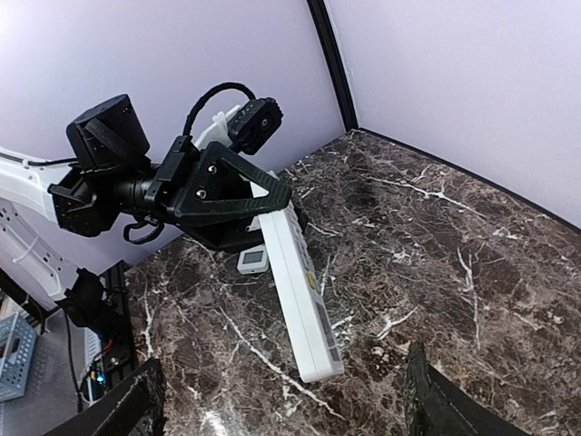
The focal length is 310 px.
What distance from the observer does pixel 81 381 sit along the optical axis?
45.0cm

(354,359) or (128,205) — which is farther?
(354,359)

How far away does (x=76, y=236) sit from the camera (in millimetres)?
633

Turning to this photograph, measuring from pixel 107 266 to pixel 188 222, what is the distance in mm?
633

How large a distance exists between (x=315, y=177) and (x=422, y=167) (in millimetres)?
239

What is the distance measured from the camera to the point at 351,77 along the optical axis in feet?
2.43

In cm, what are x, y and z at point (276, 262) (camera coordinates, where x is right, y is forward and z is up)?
(-0.3, 19.5, -2.7)

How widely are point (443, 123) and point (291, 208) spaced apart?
1.642 feet

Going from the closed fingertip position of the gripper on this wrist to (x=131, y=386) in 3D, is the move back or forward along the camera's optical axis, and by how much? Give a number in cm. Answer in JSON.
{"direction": "back", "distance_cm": 2.2}

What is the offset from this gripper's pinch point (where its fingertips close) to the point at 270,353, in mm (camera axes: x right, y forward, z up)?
(-16, 320, -139)

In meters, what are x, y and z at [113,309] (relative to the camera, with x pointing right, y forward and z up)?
(-0.330, 0.530, -0.177)

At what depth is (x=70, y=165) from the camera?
11.74 inches

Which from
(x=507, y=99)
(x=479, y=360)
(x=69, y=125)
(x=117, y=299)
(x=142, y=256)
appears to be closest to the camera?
(x=69, y=125)

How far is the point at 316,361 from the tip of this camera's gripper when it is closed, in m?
0.07

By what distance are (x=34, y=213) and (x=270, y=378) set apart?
62.1cm

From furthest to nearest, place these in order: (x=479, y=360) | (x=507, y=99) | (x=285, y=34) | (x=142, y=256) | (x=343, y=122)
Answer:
(x=343, y=122), (x=142, y=256), (x=285, y=34), (x=507, y=99), (x=479, y=360)

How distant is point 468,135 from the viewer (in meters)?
0.52

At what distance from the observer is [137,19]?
1.609ft

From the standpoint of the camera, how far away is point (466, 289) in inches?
14.88

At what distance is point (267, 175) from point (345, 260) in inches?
12.38

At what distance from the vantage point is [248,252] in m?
0.56

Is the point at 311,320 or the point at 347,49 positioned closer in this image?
the point at 311,320

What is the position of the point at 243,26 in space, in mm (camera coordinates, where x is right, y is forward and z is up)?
(-85, 602, 428)

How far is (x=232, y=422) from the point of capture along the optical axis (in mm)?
347

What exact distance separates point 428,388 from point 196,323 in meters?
0.48

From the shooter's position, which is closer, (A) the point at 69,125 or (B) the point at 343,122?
(A) the point at 69,125

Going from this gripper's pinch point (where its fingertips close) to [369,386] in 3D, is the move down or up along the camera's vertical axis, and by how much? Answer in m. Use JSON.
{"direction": "down", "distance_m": 0.153}
